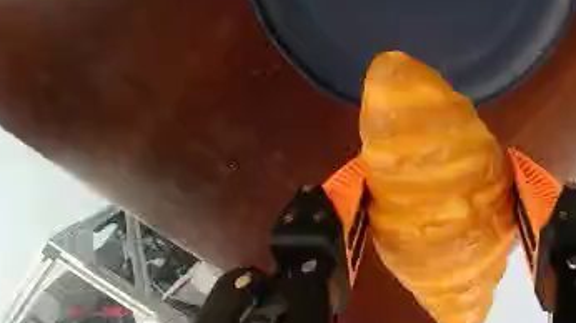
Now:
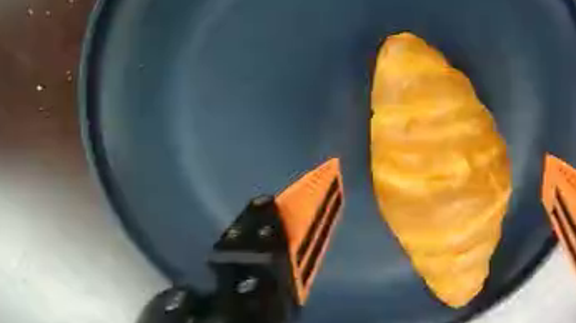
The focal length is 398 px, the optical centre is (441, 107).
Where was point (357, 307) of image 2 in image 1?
hidden
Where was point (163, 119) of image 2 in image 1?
out of view
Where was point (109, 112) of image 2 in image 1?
out of view
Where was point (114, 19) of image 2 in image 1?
out of view
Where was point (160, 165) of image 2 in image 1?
out of view
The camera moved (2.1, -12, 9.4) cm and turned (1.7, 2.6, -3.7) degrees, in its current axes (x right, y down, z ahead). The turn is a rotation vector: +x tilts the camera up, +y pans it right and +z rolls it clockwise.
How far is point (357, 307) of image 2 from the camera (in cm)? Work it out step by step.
Same point in image 1: hidden, so can't triangulate
Depth by eye ≈ 22.9 cm
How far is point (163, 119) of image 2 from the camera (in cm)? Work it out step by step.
Same point in image 1: out of view, so can't triangulate
Depth by eye ≈ 20.3 cm
